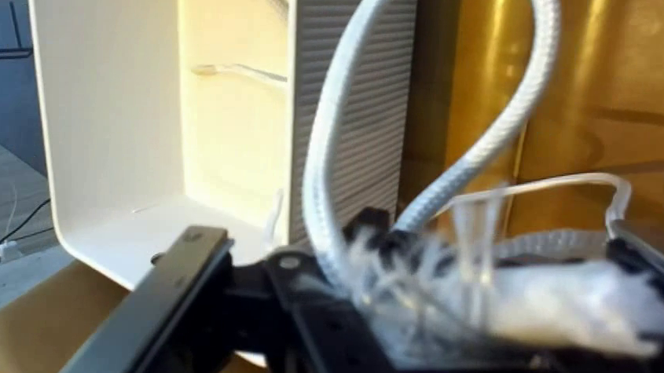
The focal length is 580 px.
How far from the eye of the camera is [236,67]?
0.551 meters

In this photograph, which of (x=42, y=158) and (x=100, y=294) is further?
(x=42, y=158)

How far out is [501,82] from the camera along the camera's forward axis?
1.350 ft

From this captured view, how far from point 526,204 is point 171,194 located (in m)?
0.384

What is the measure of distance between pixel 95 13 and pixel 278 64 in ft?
0.583

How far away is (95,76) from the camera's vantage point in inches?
20.96

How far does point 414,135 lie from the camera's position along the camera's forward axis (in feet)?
1.518

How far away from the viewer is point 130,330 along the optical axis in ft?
0.325

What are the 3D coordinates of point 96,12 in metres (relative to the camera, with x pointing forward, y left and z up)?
(0.514, 0.219, 0.162)

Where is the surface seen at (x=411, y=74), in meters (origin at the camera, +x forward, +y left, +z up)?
(0.451, -0.060, 0.087)

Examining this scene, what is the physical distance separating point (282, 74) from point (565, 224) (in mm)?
264

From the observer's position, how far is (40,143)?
2328 mm

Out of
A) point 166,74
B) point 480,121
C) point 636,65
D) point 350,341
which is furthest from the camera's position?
point 166,74

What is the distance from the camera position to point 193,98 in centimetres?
60.6

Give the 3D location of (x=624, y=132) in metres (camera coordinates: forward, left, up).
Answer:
(0.383, -0.182, 0.034)

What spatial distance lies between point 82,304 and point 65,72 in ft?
0.724

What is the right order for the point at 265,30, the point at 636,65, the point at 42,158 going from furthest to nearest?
the point at 42,158, the point at 265,30, the point at 636,65

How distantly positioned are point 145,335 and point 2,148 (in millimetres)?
2860

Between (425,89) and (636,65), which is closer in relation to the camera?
(636,65)

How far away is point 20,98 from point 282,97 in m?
2.267

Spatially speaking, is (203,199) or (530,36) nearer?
(530,36)

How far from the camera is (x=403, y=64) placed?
43.5 cm

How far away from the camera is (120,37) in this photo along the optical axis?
1.778ft
